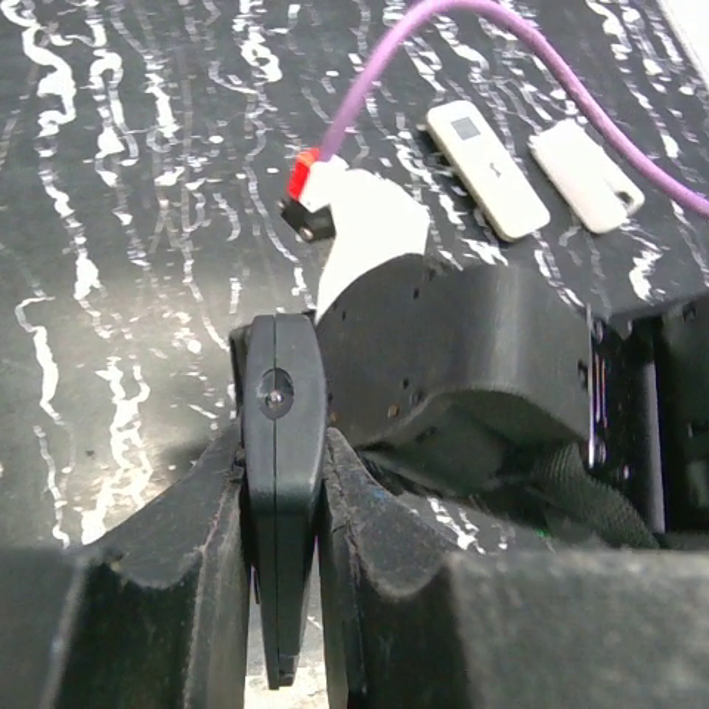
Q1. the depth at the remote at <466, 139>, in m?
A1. Approx. 0.540 m.

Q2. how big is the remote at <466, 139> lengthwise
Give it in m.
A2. Approx. 0.133 m.

